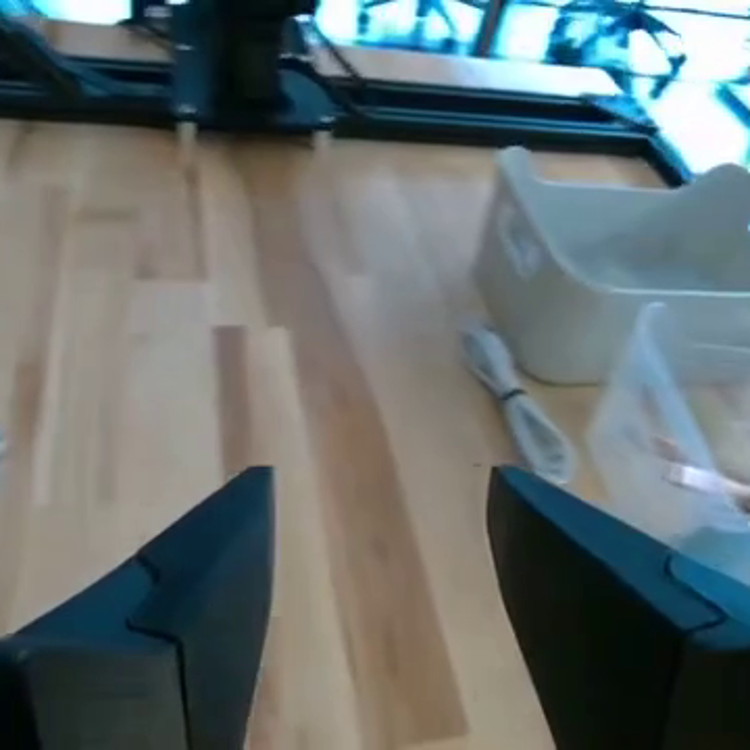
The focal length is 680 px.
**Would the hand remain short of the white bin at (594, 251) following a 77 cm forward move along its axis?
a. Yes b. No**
b

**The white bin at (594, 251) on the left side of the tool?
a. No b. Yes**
a

